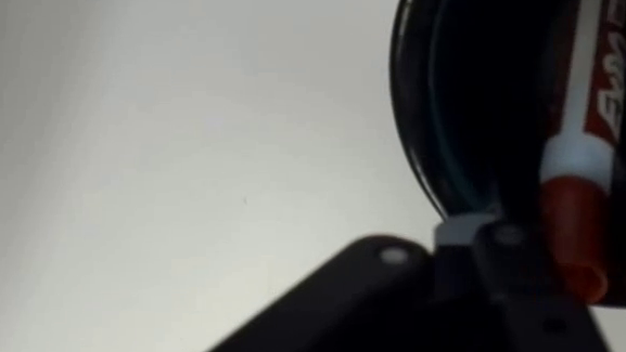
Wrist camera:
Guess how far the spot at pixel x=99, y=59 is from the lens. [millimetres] Estimated at 311 millimetres.
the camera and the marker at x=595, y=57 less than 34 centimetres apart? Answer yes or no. yes
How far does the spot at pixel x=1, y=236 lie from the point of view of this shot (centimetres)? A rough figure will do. Its depth is about 34 centimetres.
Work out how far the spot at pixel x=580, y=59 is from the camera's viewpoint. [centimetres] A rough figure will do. Depth: 18 centimetres.
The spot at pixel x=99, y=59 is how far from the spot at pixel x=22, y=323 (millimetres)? Just about 112 millimetres.
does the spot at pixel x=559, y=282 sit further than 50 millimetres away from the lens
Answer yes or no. yes
